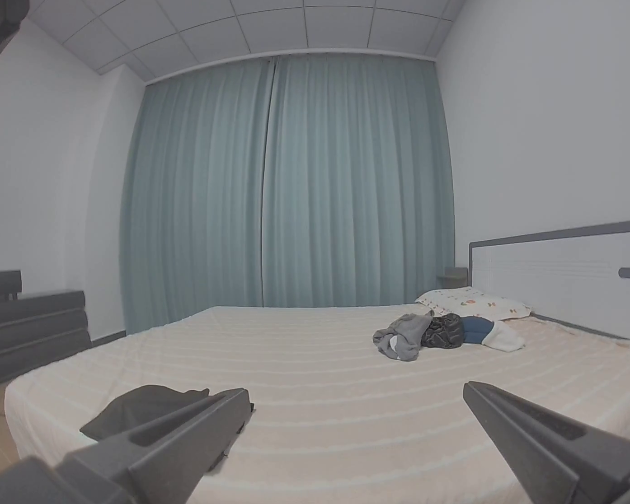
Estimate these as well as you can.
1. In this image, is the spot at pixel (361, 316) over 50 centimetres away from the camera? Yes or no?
Yes
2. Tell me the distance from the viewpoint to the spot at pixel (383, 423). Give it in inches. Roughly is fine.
14 inches from the camera.
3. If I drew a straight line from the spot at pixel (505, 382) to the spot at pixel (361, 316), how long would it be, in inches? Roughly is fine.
Around 36 inches, point to point.
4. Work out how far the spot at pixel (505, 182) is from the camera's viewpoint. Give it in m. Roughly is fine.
I'd estimate 1.14 metres.
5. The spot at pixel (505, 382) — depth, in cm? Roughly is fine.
41 centimetres, roughly.
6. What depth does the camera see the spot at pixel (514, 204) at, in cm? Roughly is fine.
Somewhere near 105 centimetres.
